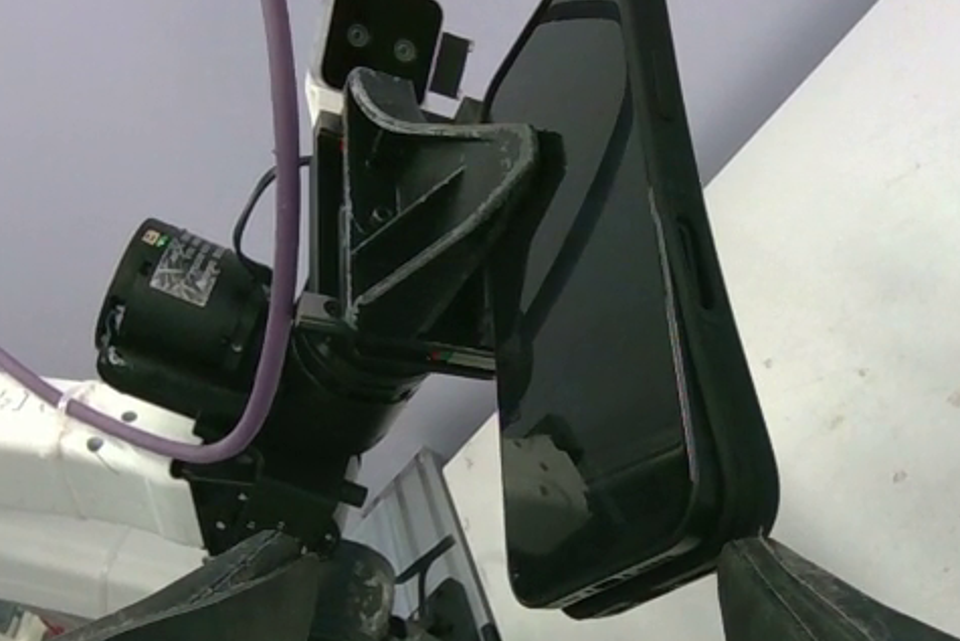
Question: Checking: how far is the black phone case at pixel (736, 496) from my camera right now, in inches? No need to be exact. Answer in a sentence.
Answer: The black phone case at pixel (736, 496) sits about 6 inches away.

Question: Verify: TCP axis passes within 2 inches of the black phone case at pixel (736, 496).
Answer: Yes

